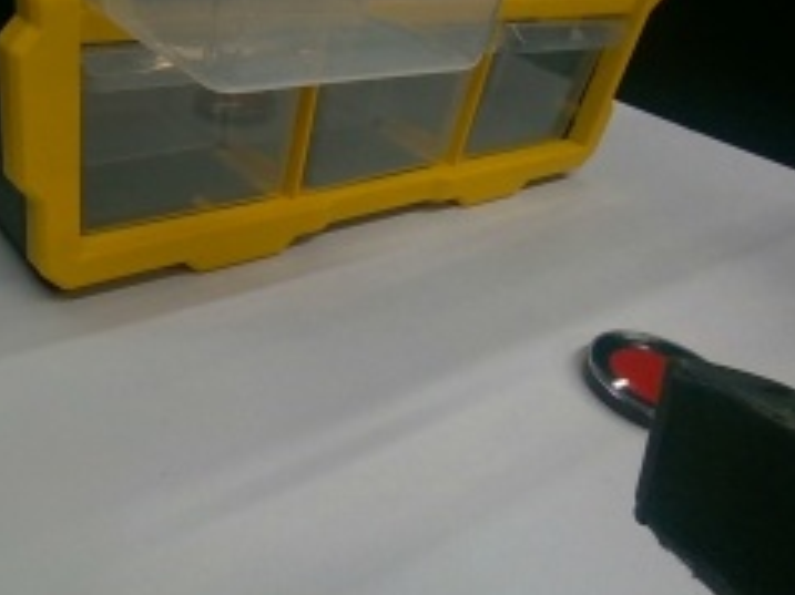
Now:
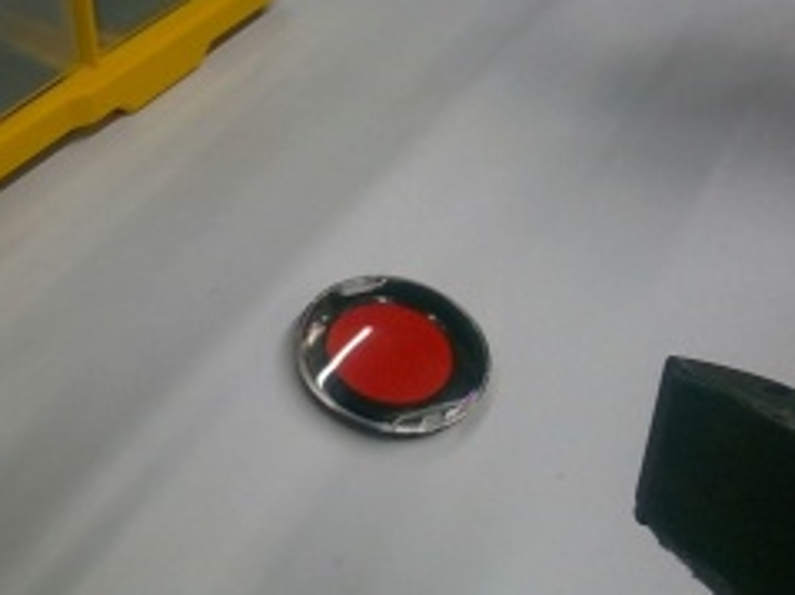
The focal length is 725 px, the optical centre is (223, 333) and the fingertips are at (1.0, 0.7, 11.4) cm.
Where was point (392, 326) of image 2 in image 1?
[654, 366]
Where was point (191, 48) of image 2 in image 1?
[515, 179]
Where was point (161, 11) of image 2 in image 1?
[502, 148]
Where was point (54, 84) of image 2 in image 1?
[424, 167]
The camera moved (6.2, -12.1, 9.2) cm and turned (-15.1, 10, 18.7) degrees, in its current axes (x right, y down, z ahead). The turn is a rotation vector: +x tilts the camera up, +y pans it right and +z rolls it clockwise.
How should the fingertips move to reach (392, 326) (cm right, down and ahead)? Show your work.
Same point in image 1: (654, 366)
Lens distortion: small
Corrected for the turn = (654, 366) rotated by (15.1, -10, -18.7) degrees = (472, 64)
Shift in y = 64 - 326 = -262 px
Pixels from centre = 64 - 333 = -269 px
Depth = (focal length × move down - pixels from centre × move ahead) / shift = (725 × (-12.1) - (-269) × 9.2) / (-262) = (-8772.5 - (-2474.8)) / (-262) = -6297.7 / (-262) = 24.0 cm
Right of the camera = (x - centre x) × depth / focal length = (392 - 223) × 24.0 / 725 = 5.6 cm
Down from the camera = (y - centre y) × depth / focal length = (326 - 333) × 24.0 / 725 = -0.2 cm
From the fingertips = (right, down, depth) - fingertips = (5.6, -0.2, 24.0) - (1.0, 0.7, 11.4) = (4.6, -0.9, 12.6) cm
Would the fingertips close on that exact spot? no
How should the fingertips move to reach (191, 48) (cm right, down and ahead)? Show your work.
Same point in image 1: (515, 179)
Lens distortion: small
Corrected for the turn = (515, 179) rotated by (15.1, -10, -18.7) degrees = (302, -96)
Shift in y = -96 - 48 = -144 px
Pixels from centre = -96 - 333 = -429 px
Depth = (focal length × move down - pixels from centre × move ahead) / shift = (725 × (-12.1) - (-429) × 9.2) / (-144) = (-8772.5 - (-3946.8)) / (-144) = -4825.7 / (-144) = 33.5 cm
Right of the camera = (x - centre x) × depth / focal length = (191 - 223) × 33.5 / 725 = -1.5 cm
Down from the camera = (y - centre y) × depth / focal length = (48 - 333) × 33.5 / 725 = -13.2 cm
From the fingertips = (right, down, depth) - fingertips = (-1.5, -13.2, 33.5) - (1.0, 0.7, 11.4) = (-2.5, -13.9, 22.1) cm
Would the fingertips close on that exact spot? no
